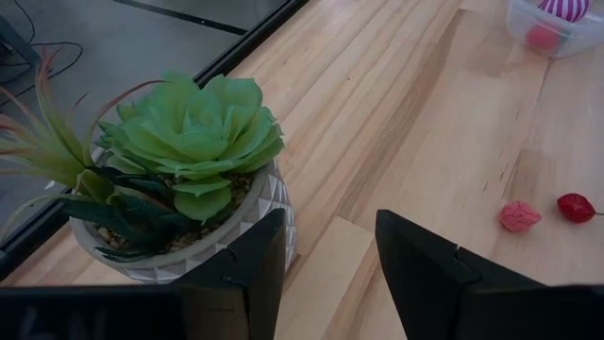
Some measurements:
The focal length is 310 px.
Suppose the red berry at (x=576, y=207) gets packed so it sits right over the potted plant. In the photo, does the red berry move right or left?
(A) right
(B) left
B
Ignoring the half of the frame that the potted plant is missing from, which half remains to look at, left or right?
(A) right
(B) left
B
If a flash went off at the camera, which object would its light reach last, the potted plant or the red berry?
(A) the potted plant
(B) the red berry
B
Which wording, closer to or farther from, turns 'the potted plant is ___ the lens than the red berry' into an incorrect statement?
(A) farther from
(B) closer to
A
